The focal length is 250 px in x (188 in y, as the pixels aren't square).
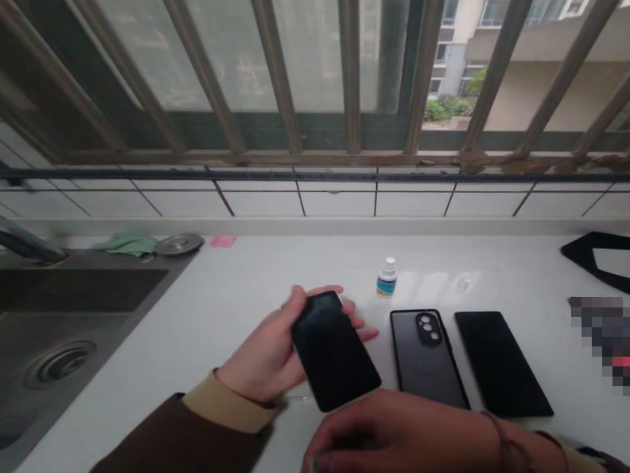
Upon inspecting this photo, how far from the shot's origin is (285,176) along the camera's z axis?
48.5cm

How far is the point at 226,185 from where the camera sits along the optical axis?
525mm

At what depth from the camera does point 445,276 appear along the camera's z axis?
1.422ft

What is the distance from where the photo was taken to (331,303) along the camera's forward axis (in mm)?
301

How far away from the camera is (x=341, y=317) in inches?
11.47

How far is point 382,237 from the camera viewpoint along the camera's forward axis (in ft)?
1.714

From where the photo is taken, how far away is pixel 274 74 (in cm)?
38.5

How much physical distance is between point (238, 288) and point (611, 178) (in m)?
0.796

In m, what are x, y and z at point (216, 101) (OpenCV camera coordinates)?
(-0.139, -0.264, 0.425)

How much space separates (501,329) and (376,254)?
275mm

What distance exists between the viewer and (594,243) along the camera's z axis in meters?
0.428

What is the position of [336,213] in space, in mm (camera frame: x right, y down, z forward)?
(48, -63, 543)

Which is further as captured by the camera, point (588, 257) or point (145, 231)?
point (145, 231)

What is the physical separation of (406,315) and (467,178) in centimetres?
34.1

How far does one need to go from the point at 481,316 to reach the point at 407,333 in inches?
4.80

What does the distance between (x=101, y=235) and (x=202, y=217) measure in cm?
19.2

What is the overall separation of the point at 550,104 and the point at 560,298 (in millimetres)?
408

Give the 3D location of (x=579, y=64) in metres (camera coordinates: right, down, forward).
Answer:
(0.353, -0.309, 0.290)

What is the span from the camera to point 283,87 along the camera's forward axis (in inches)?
15.41
